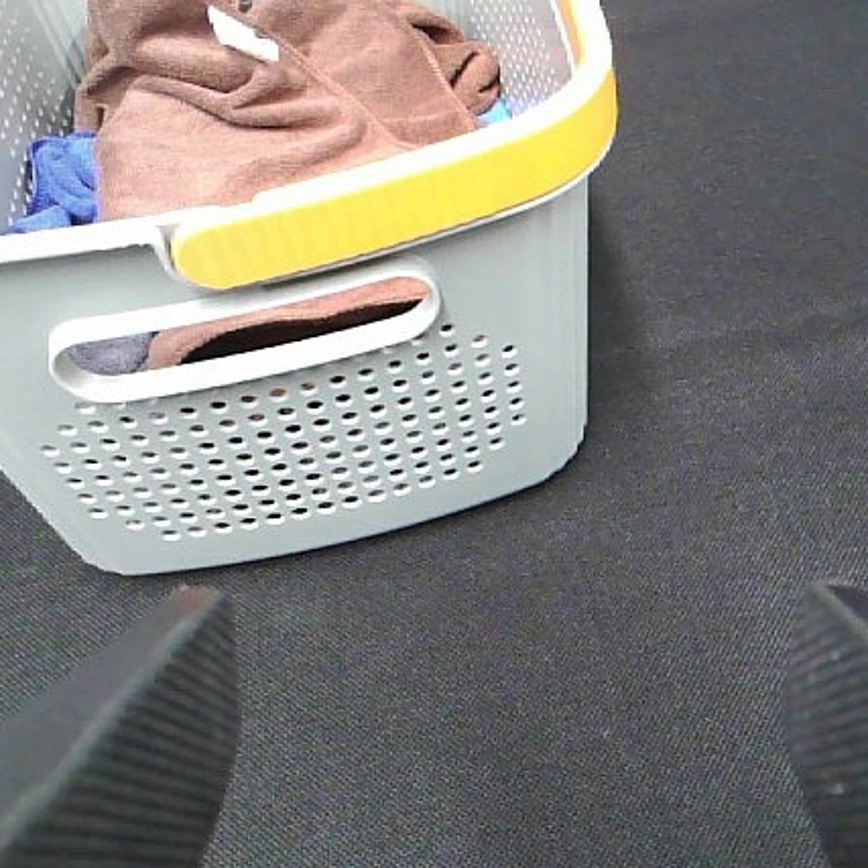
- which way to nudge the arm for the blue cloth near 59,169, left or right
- Left.
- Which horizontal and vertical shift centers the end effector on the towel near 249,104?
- 11.8 centimetres left and 3.1 centimetres up.
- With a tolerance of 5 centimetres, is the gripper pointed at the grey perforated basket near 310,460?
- No.
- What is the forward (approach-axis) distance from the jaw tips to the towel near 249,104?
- 40.1 centimetres.
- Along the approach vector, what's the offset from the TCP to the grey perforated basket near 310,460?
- 24.0 centimetres.
